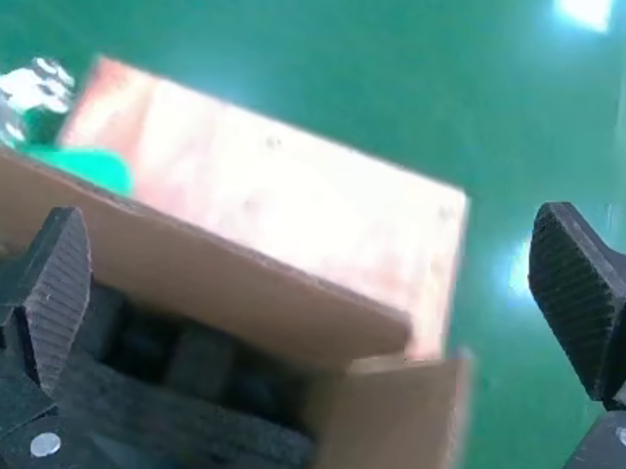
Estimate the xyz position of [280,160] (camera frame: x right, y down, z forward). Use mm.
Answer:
(-24, -52, 496)

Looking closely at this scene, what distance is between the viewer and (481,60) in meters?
0.56

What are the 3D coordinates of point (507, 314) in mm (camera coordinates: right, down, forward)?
(140, 58, 529)

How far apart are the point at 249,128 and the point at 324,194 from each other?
0.231ft

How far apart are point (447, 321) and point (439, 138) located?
0.14 m

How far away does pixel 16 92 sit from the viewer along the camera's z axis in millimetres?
464

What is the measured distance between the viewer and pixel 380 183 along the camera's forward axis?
0.51 meters

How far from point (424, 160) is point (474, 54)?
0.336ft

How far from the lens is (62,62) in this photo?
476mm

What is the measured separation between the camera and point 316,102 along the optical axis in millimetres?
520

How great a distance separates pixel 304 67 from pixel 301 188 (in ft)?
0.32

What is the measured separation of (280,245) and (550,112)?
250 millimetres

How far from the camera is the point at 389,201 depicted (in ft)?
1.68

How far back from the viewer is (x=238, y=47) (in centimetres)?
51.2

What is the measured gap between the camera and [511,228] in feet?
1.78

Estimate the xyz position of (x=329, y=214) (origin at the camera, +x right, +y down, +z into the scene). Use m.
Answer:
(0.010, -0.015, 0.499)

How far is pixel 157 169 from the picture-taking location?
0.47 meters

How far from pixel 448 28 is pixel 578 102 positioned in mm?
121
